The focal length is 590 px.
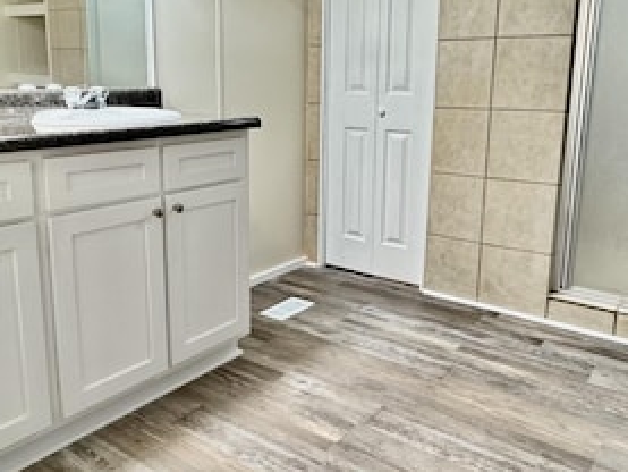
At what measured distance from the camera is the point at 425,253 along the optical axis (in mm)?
2892

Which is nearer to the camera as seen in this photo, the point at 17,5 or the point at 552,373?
the point at 17,5

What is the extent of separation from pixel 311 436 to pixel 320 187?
63.0 inches

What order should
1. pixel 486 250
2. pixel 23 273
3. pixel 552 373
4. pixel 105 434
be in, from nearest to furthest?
pixel 23 273
pixel 105 434
pixel 552 373
pixel 486 250

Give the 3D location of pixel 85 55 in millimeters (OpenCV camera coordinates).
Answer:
(-832, -655, 2048)

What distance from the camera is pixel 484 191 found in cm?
265

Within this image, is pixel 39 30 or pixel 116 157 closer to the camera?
pixel 116 157

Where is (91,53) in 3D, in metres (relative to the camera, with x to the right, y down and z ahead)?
(-0.81, -0.67, 2.07)

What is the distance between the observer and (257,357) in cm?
224

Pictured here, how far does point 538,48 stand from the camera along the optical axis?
2.39 m

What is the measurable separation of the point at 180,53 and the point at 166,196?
872mm

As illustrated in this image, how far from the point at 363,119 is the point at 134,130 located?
5.15 feet

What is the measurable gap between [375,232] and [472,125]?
29.8 inches

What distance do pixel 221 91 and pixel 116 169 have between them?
1080mm

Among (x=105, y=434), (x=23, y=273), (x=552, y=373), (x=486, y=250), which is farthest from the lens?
(x=486, y=250)

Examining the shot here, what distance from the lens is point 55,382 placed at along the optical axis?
61.9 inches

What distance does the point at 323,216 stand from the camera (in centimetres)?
319

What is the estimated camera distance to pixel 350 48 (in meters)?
2.89

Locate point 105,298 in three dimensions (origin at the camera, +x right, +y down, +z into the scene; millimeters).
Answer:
(-588, 170, 1646)

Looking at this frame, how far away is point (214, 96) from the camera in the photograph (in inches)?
100

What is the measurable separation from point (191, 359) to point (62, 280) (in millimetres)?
597

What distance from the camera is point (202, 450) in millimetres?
1712

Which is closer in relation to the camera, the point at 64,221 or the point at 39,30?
the point at 64,221
